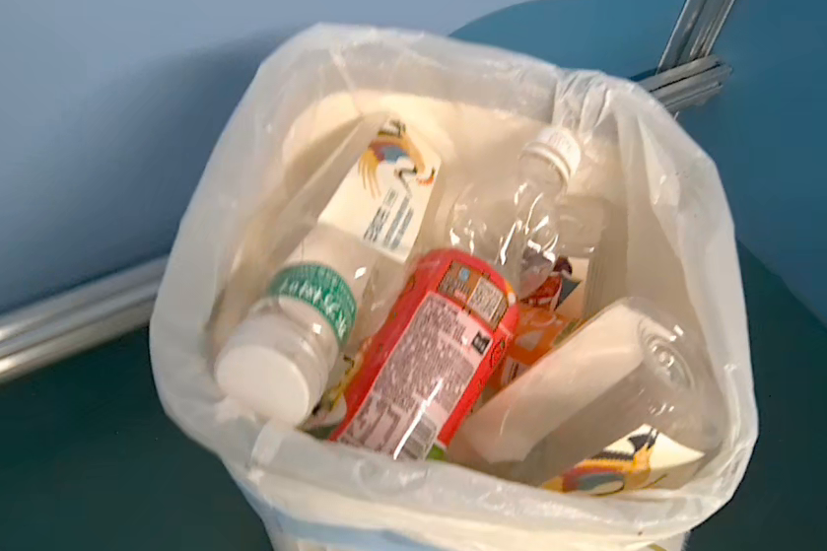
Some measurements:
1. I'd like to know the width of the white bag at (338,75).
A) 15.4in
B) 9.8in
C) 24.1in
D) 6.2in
B
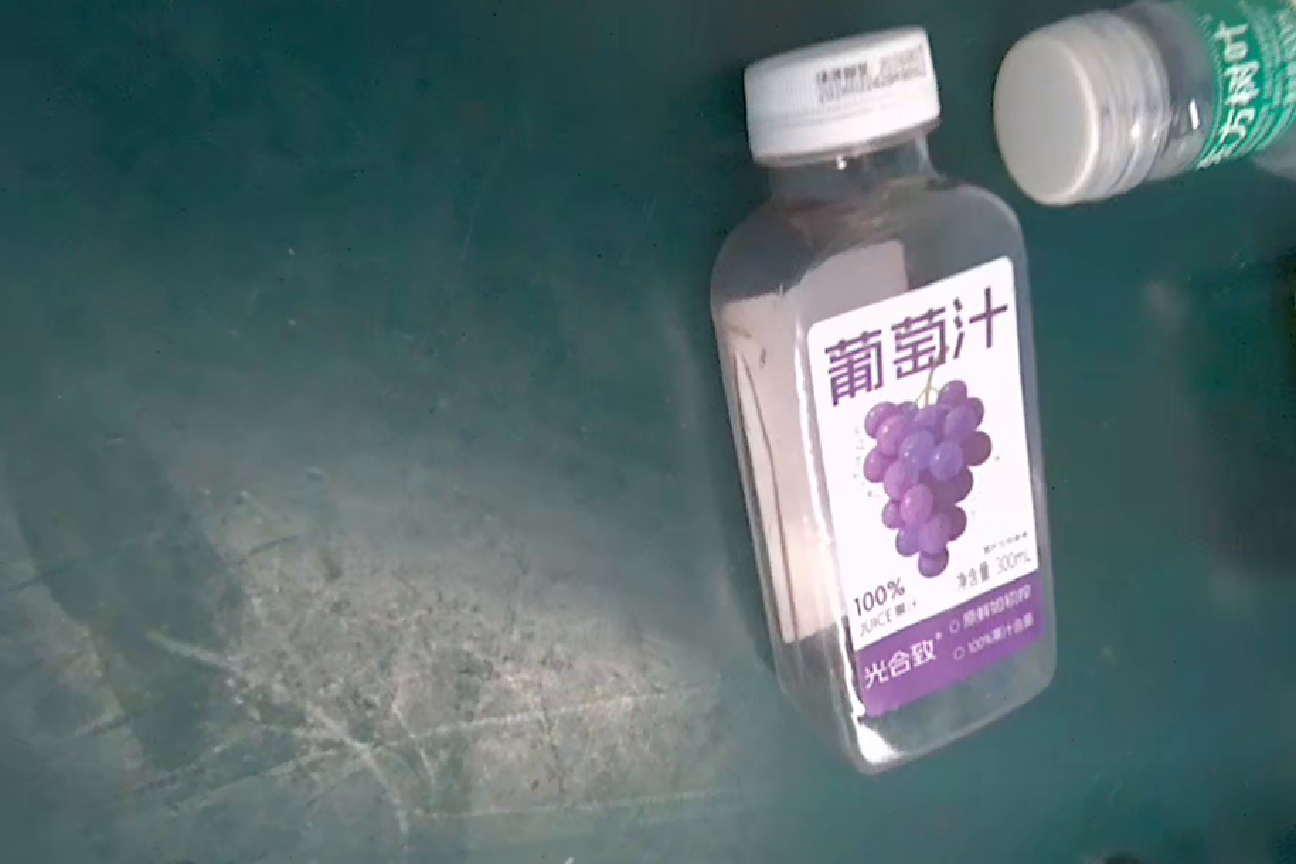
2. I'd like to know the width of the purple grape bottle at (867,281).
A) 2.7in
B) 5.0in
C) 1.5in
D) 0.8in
A
